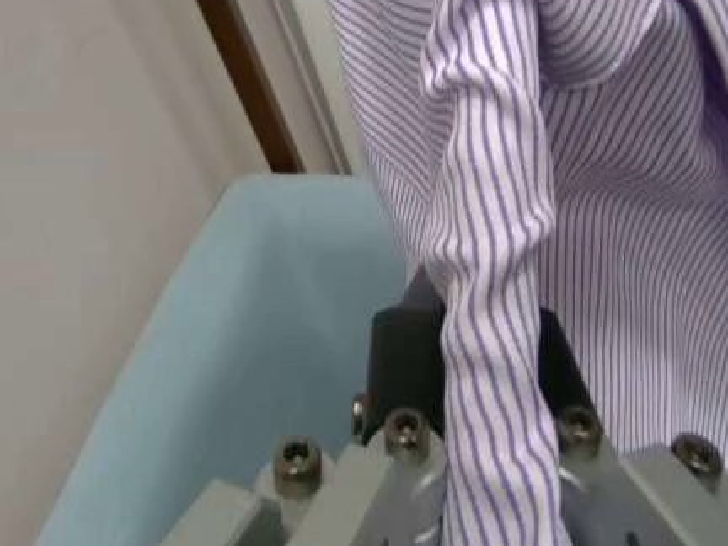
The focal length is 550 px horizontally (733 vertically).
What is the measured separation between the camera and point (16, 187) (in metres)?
0.524

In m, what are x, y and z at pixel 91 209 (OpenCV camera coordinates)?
(-0.287, -0.050, 0.599)

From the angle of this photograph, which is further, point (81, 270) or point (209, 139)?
point (209, 139)

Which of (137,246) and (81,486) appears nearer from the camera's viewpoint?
(81,486)

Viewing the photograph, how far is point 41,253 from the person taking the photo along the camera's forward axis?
0.535 meters

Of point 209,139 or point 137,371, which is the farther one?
point 209,139

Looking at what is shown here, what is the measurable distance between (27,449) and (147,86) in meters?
0.365

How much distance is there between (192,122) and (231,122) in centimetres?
9.0

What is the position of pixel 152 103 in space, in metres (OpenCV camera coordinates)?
(-0.266, -0.160, 0.714)

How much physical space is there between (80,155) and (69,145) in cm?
1.3

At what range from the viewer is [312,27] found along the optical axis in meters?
1.059

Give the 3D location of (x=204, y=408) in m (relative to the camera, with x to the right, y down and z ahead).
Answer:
(-0.154, 0.099, 0.537)

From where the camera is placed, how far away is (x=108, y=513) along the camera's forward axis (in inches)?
17.95

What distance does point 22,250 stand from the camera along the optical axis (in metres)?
0.520

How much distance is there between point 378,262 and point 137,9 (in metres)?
0.385

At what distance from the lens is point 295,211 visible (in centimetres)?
71.0

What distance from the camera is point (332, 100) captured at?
1129 mm

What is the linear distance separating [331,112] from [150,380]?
69.9 centimetres

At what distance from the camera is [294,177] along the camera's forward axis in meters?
0.734

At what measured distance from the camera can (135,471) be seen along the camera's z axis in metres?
0.479

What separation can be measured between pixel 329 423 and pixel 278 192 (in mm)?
235
